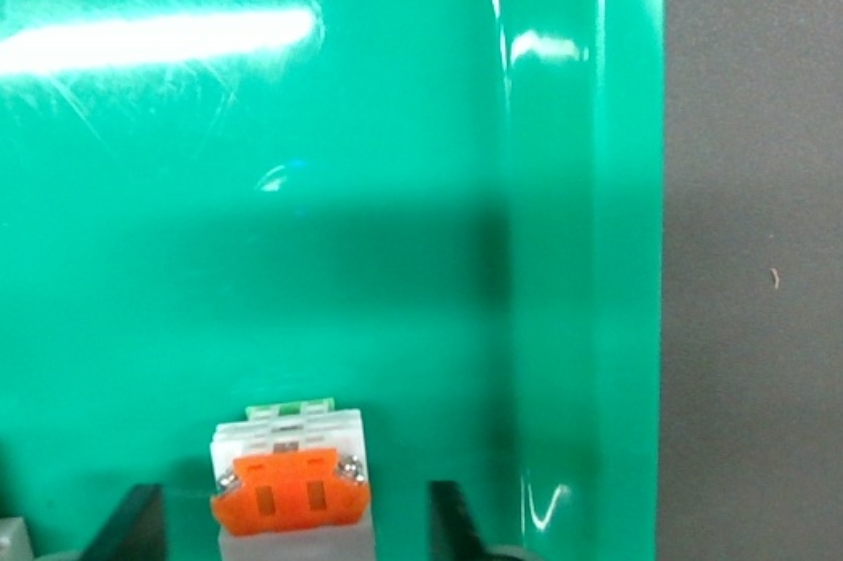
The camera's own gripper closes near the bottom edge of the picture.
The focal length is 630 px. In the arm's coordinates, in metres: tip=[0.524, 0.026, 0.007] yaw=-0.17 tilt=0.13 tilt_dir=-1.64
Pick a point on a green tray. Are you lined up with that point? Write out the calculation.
Green tray: at (161, 172)
Spot straight below the gripper: (297, 536)
Gap right in the image ≈ -0.030 m
Gap up in the image ≈ 0.094 m
Image right, in the arm's axes = (cos(yaw), sin(yaw)) = (cos(-0.17), sin(-0.17)) = (0.986, -0.169)
Image up, in the arm's axes = (-sin(yaw), cos(yaw)) = (0.169, 0.986)
Move = gap right × image right + gap up × image up = -0.030 × (0.986, -0.169) + 0.094 × (0.169, 0.986) = (-0.014, 0.098) m
Goal = tip + move = (0.524, 0.026) + (-0.014, 0.098) = (0.510, 0.124) m
Distance to move = √((-0.014)² + 0.098²) = 0.099 m
Lined up (within 0.02 m)? 0.099 ≥ 0.02, so no
